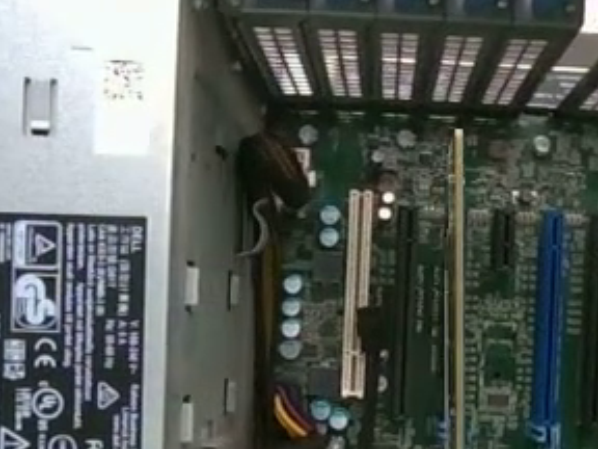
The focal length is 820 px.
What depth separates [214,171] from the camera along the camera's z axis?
268 millimetres

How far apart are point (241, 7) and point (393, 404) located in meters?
0.174

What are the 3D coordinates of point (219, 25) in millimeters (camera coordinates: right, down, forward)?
(-24, -60, 266)

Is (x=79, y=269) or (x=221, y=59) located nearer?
(x=79, y=269)

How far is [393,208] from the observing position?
353 mm

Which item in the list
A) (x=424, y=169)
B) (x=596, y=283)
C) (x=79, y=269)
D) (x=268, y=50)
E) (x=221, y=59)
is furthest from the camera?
(x=424, y=169)

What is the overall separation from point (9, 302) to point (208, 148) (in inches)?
2.93

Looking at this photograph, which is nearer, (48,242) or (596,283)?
(48,242)

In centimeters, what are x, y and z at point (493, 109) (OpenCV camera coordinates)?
(8.4, -4.9, 35.2)

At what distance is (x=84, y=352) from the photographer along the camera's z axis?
213 mm

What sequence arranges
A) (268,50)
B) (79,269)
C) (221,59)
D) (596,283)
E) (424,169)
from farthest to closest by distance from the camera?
(424,169)
(596,283)
(268,50)
(221,59)
(79,269)

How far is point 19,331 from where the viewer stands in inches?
8.46

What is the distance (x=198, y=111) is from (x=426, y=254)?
0.475 ft

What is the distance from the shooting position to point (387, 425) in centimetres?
34.6

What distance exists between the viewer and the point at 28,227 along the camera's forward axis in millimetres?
217

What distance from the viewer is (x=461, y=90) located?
0.325 metres

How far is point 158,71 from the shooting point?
0.716 feet

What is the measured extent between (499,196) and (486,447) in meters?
0.110

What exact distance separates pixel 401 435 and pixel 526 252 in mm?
96

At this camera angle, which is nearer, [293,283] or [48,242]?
[48,242]

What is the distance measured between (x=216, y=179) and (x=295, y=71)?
0.219ft

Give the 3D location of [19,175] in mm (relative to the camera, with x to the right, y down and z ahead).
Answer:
(-69, -11, 219)

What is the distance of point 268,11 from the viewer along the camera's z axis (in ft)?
0.840
